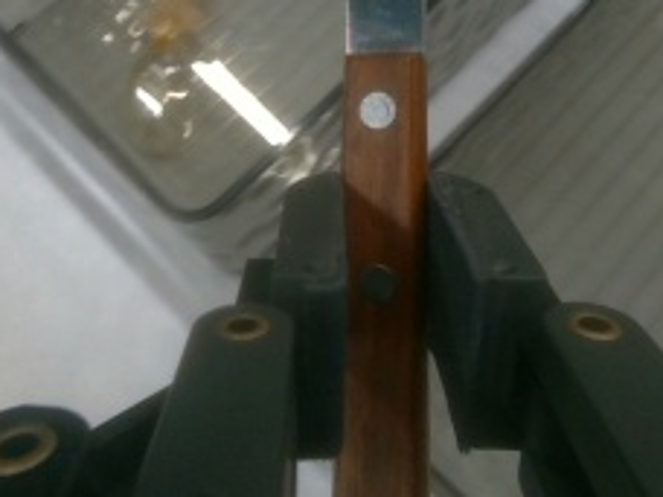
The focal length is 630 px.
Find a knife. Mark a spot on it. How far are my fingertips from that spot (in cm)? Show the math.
Where the fingertips would meet: at (377, 217), depth ≈ 11.2 cm
Knife: at (382, 463), depth ≈ 8.3 cm
Ahead = object depth − fingertip depth = 8.3 − 11.2 = -2.9 cm
Right of the fingertips ≈ -0.2 cm
Down from the fingertips ≈ 3.1 cm
Distance = √(ahead² + right² + down²) = √((-2.9)² + (-0.2)² + 3.1²) = 4.2 cm
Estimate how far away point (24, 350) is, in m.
0.22
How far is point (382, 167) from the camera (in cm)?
8.6
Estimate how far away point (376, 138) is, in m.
0.09
